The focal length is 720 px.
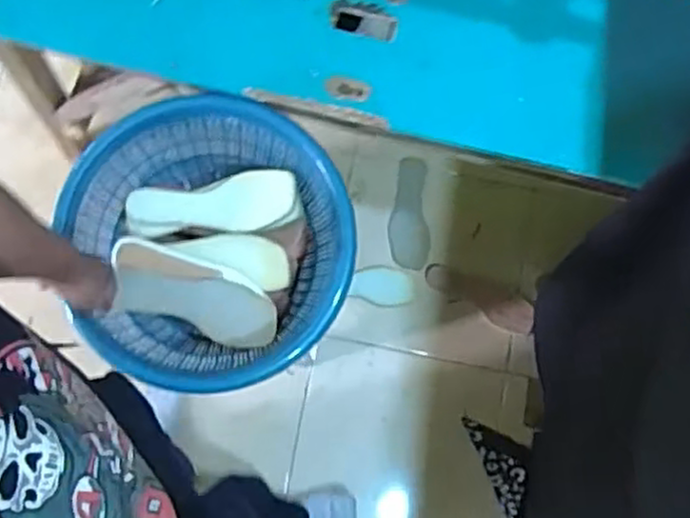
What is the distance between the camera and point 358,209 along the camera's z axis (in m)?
1.65

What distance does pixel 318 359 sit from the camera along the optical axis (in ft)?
5.08

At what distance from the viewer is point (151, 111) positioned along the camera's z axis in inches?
38.32

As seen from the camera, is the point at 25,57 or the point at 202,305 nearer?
the point at 202,305

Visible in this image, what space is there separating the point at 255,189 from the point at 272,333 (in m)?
0.21

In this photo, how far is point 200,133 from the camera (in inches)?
41.05

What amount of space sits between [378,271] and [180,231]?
59.3 centimetres

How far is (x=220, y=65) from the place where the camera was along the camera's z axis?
3.255 ft

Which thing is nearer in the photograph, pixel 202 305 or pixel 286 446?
pixel 202 305

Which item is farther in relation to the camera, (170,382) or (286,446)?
(286,446)

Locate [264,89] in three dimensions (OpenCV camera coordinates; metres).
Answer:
(-0.111, -0.231, 0.985)

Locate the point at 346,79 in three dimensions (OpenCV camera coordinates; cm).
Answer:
(0.2, -24.7, 99.5)

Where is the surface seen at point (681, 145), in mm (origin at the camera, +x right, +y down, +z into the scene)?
(426, -144, 930)

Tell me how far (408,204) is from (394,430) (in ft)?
1.65

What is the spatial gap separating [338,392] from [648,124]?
850 millimetres

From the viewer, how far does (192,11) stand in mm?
1010

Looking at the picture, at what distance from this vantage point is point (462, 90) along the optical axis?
1.00 m

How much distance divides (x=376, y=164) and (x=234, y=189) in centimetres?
62.1

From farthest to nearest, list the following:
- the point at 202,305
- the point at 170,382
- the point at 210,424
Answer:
the point at 210,424 > the point at 202,305 > the point at 170,382

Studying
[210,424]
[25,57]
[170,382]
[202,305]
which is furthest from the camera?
[210,424]

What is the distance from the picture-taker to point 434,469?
4.960 feet

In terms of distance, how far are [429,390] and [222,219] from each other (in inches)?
27.48

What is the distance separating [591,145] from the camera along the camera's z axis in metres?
0.97
